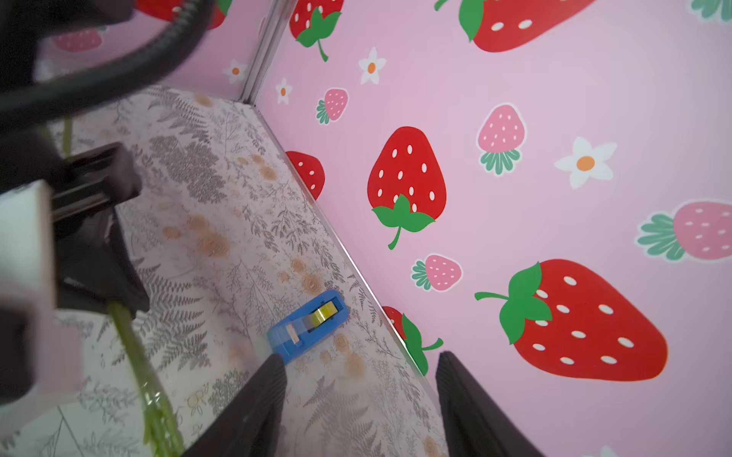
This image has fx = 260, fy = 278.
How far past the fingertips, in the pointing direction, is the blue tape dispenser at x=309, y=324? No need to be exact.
~21 centimetres
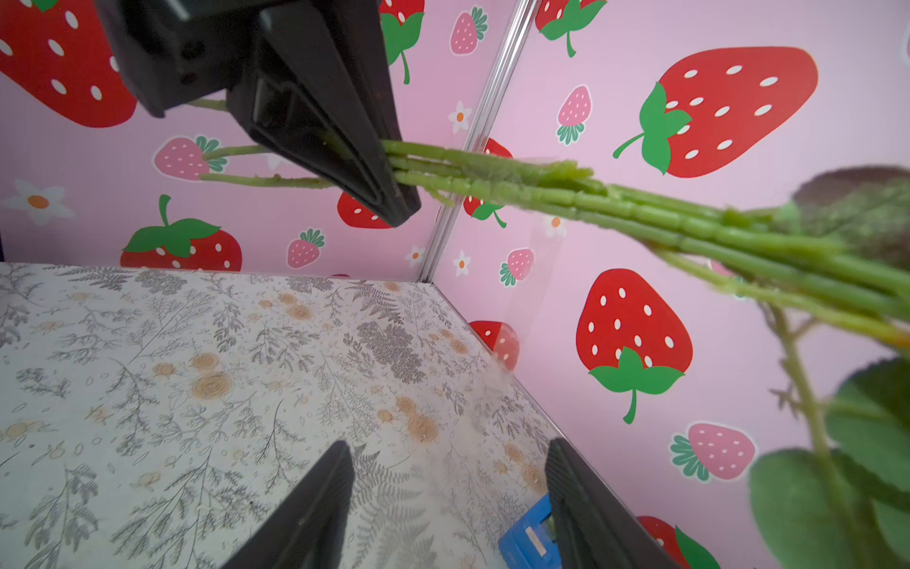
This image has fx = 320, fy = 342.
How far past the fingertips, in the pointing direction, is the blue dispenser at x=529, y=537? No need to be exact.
~12 centimetres
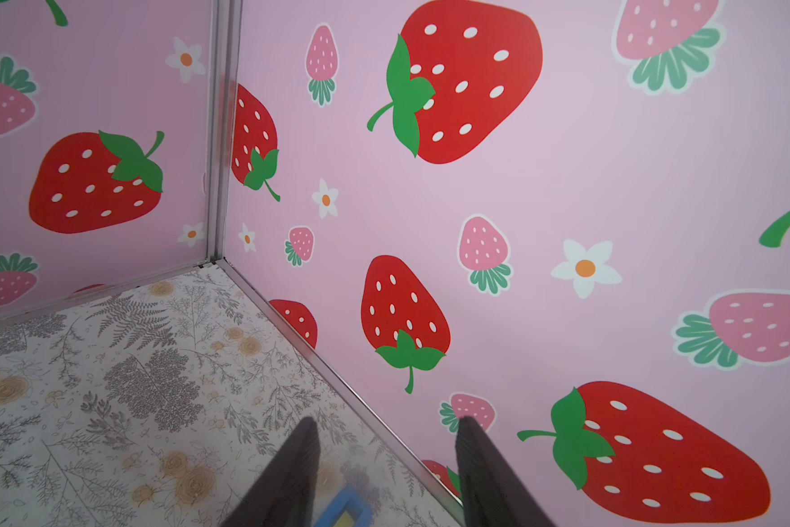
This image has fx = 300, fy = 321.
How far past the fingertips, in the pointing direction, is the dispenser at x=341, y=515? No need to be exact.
~15 centimetres
